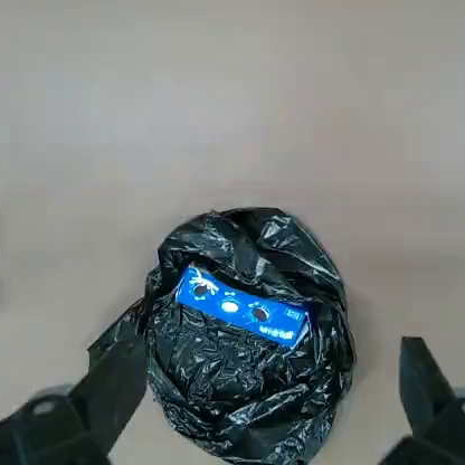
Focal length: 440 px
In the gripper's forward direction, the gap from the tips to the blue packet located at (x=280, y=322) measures 41.4 centimetres.
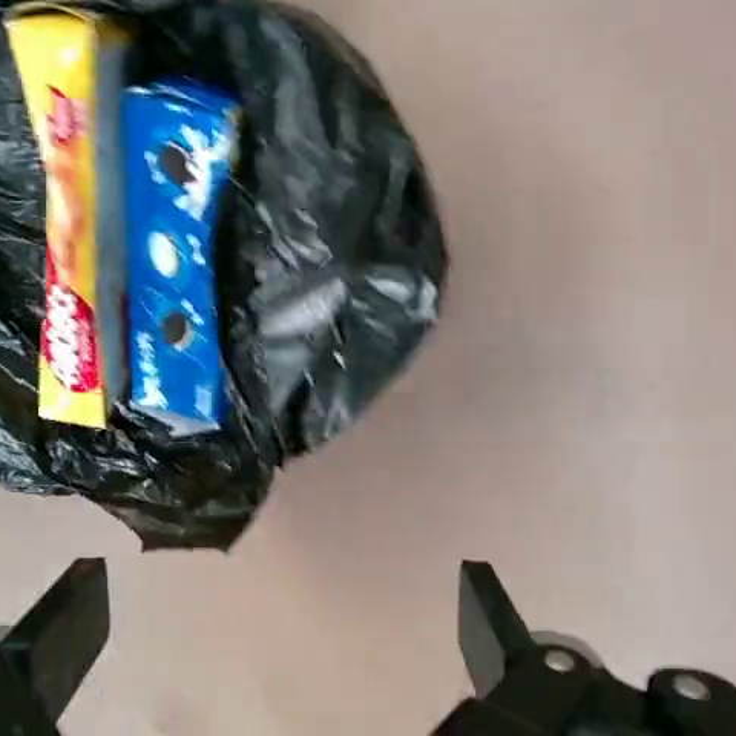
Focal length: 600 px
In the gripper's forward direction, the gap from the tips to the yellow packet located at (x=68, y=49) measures 10.1 centimetres.
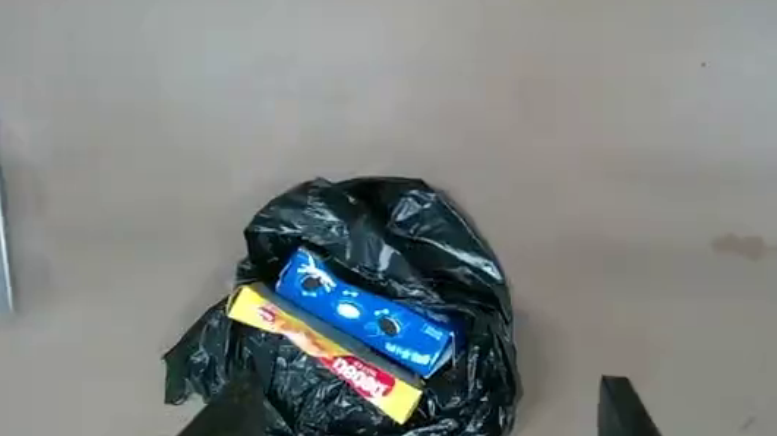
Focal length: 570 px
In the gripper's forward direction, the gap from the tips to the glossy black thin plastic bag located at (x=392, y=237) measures 37.1 centimetres.
